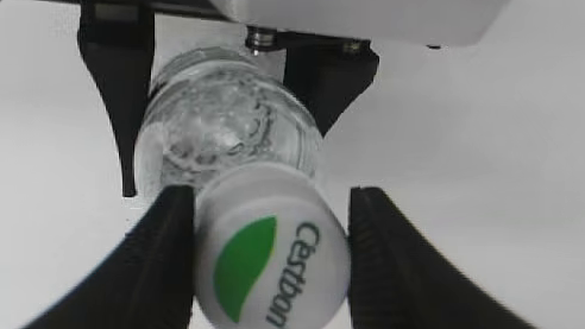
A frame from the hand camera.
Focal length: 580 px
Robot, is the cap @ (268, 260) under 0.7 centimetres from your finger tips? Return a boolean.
False

